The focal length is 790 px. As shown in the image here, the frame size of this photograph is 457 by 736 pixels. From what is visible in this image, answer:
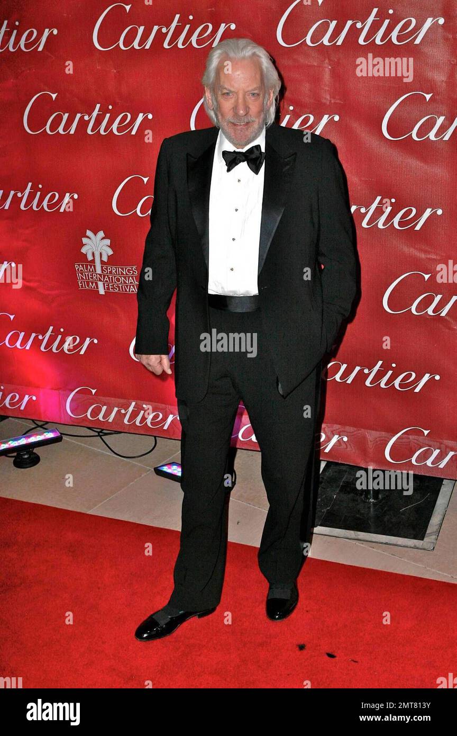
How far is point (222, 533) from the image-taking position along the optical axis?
2.49 meters

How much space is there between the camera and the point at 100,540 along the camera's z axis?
3053mm

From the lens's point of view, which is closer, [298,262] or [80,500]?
[298,262]

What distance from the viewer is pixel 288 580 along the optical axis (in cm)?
259

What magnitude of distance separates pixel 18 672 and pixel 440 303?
1931 mm

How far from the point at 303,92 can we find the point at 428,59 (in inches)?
18.1

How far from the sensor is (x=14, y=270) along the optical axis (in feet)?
12.1

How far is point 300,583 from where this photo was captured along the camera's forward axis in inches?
109

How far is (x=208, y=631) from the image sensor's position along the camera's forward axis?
2.53m

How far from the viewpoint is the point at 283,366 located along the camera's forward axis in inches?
87.5

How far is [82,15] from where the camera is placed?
321 centimetres

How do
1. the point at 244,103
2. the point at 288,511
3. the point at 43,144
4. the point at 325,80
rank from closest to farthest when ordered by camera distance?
the point at 244,103, the point at 288,511, the point at 325,80, the point at 43,144

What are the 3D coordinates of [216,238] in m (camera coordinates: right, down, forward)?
(-0.03, -0.35, 2.16)

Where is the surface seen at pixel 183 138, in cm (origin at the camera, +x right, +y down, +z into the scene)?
(-13, -65, 226)

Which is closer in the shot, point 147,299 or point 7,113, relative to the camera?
point 147,299

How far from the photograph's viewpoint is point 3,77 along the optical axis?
3416 millimetres

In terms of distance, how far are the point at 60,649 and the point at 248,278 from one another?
130 centimetres

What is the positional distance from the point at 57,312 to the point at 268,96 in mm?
1844

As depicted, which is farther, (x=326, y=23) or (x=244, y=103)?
(x=326, y=23)

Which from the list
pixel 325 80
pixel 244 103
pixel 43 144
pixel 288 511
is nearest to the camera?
pixel 244 103

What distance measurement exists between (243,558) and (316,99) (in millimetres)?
1710

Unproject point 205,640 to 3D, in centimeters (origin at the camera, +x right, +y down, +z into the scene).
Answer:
(-7, 85, 249)

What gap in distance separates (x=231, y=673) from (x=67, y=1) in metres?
2.62
